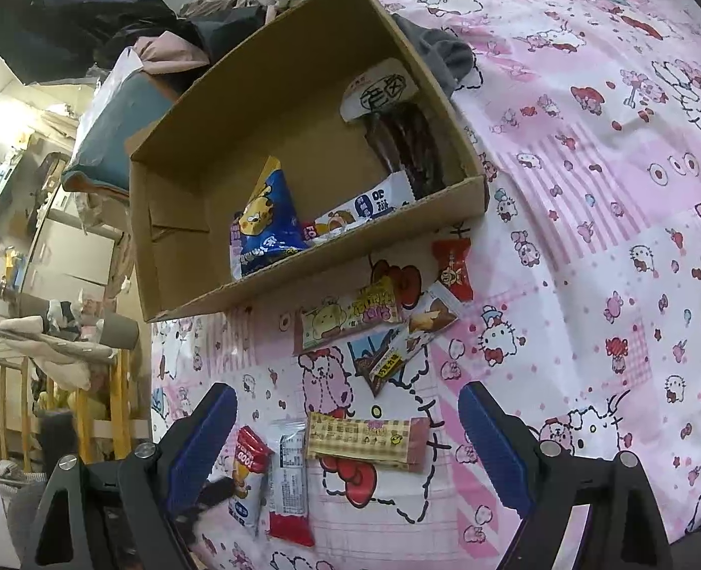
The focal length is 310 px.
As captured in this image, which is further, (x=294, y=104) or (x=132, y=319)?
(x=132, y=319)

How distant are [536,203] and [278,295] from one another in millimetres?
229

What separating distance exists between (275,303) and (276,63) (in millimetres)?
220

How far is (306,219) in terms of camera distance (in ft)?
0.863

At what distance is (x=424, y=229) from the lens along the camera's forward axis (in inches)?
7.91

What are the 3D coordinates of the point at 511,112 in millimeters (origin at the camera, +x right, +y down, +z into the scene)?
(132, -144, 202)

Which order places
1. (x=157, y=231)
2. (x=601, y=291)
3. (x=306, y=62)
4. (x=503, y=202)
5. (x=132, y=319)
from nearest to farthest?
(x=601, y=291), (x=503, y=202), (x=306, y=62), (x=157, y=231), (x=132, y=319)

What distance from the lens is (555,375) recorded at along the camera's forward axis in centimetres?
14.6

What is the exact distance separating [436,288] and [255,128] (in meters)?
0.247

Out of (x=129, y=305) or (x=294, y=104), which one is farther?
(x=129, y=305)

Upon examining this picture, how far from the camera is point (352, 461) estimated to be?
198 mm

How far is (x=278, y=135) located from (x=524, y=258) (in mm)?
254

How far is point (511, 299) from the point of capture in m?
0.177

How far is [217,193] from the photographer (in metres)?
0.326

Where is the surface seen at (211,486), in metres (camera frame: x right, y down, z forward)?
(-0.105, 0.150, 0.179)

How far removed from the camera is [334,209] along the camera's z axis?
0.239m

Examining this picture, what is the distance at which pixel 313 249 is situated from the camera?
158 mm

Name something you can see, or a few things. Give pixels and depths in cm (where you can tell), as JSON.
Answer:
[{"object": "checked biscuit bar", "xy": [366, 440], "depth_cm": 18.9}, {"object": "cardboard box", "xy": [284, 120], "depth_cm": 28.1}, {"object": "pink cartoon-print bedspread", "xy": [611, 218]}]
